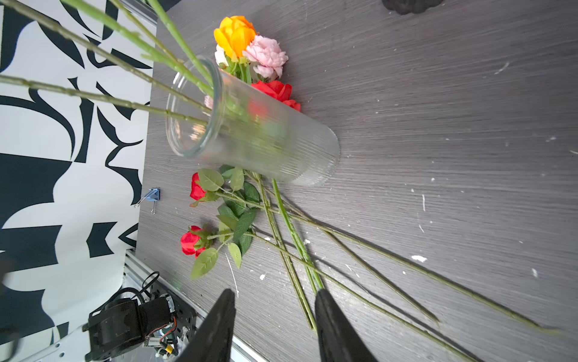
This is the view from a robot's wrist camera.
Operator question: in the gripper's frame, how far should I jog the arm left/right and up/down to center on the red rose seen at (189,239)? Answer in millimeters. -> The sideways and vertical offset from the gripper's axis to the red rose seen at (189,239) is 168 mm to the left and 181 mm down.
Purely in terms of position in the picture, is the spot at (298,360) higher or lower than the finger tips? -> The spot at (298,360) is lower in the picture.
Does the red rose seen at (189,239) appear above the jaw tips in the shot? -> Yes.
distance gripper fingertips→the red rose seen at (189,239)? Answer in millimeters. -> 349 mm.
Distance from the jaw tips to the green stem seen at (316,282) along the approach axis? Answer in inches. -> Roughly 5.3 in ahead of the tips.
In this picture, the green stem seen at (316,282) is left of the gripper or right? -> Right, that's it.
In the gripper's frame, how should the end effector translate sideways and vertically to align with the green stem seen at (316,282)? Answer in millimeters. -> The gripper should go 57 mm to the right and 160 mm down.
